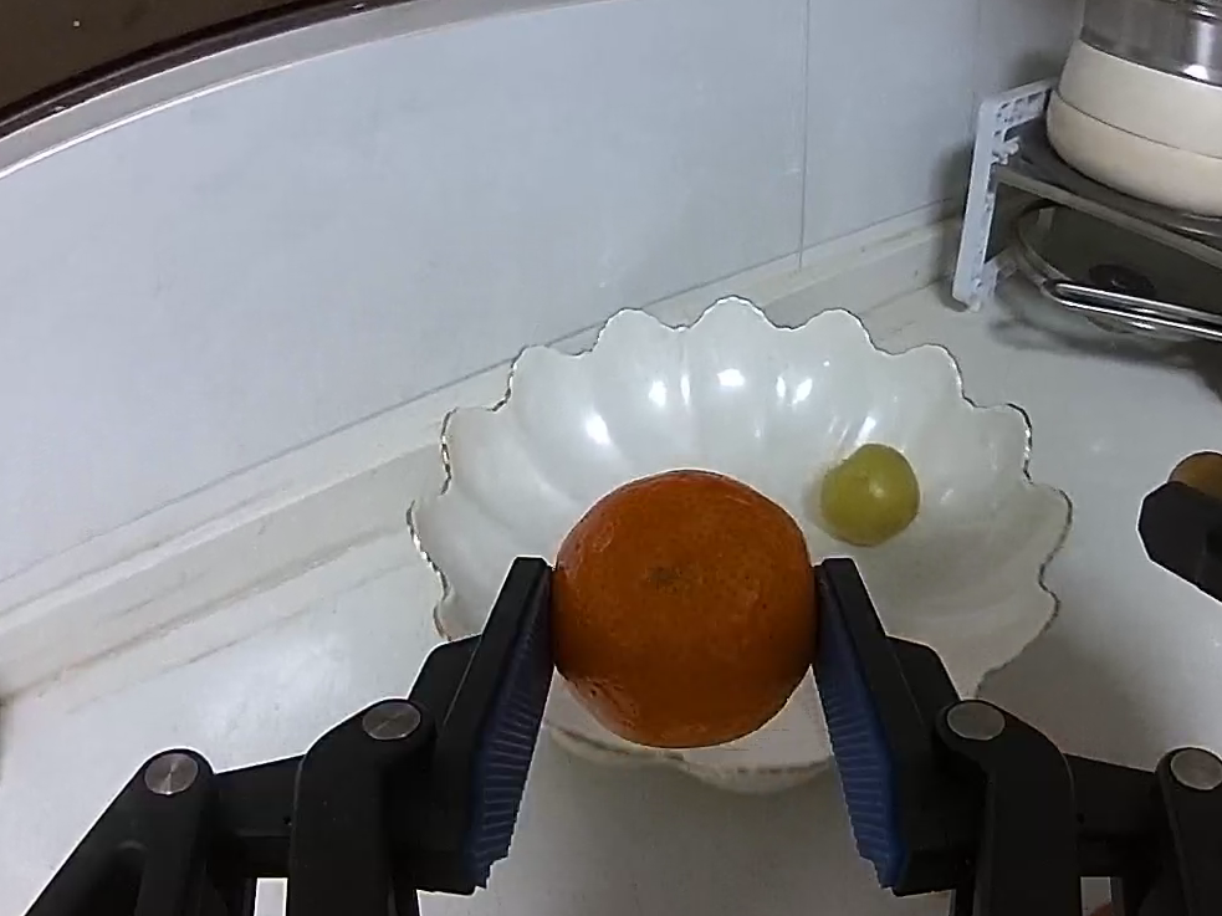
The green fruit seen at [873, 489] has a width of 1.9 inches.
Given the orange fruit seen at [686, 578] and the white scalloped bowl, the farther one from the lens is the white scalloped bowl.
The straight-line distance between the white scalloped bowl seen at [748, 398] and the orange fruit seen at [686, 578] is 12.9 inches.
By my estimate, the green fruit seen at [873, 489] is 13.6 inches from the camera.
